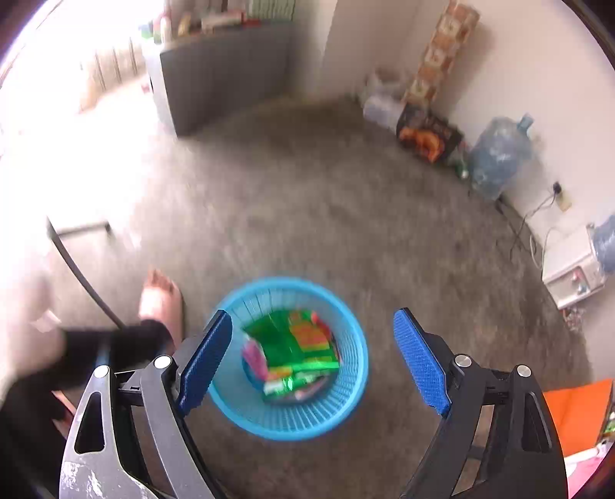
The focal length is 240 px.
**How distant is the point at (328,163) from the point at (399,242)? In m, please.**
0.367 m

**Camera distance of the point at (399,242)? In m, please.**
0.695 m

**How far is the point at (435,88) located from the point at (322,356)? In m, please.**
1.225 m

